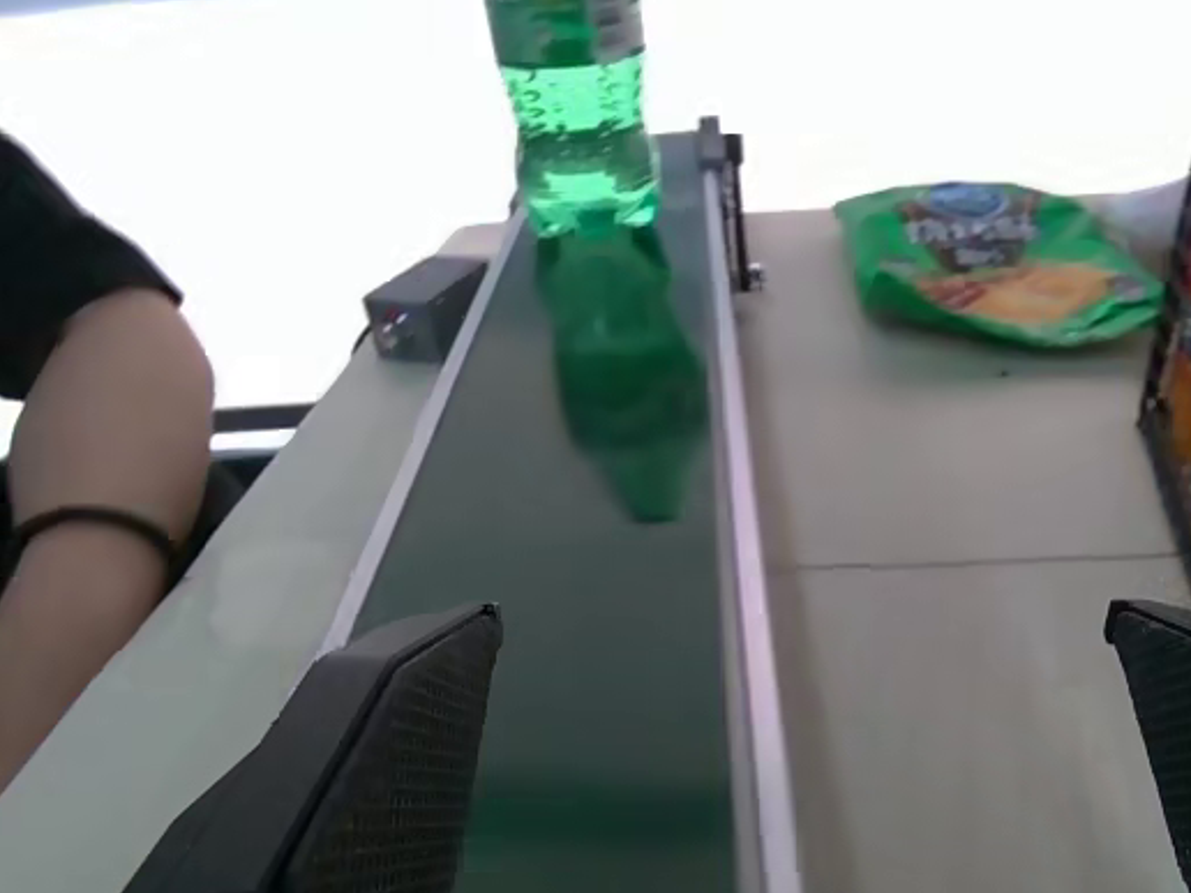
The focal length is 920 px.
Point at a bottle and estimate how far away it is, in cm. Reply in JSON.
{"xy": [571, 42], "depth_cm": 35.6}
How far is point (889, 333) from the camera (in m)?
0.440
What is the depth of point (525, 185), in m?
0.401
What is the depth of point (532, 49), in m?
0.360
